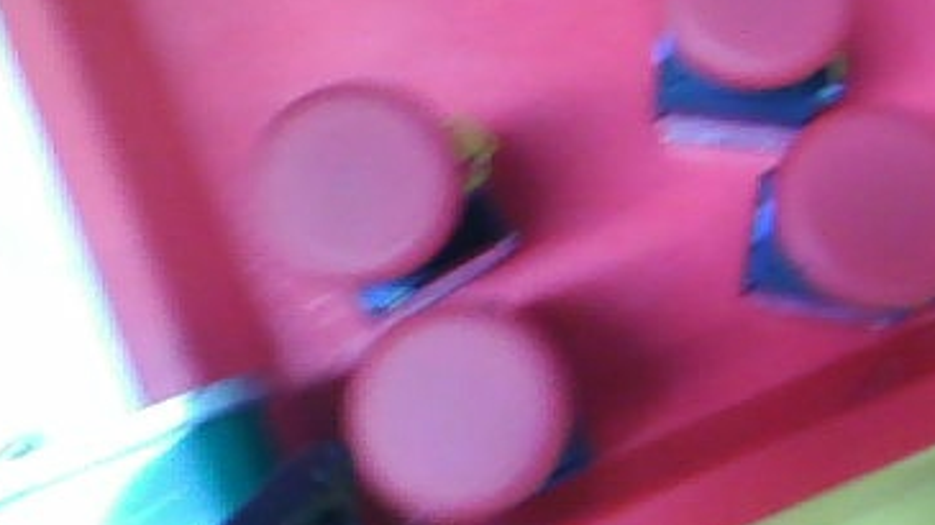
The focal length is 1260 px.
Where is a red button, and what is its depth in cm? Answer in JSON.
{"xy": [462, 395], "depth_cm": 21.9}
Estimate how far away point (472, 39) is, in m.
0.311
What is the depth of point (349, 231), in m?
0.226
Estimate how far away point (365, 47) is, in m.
0.310
